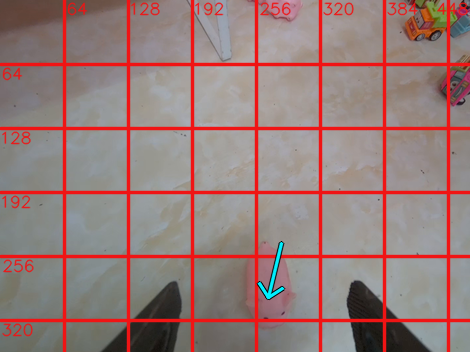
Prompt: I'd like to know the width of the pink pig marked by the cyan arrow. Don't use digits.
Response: Thirty millimetres

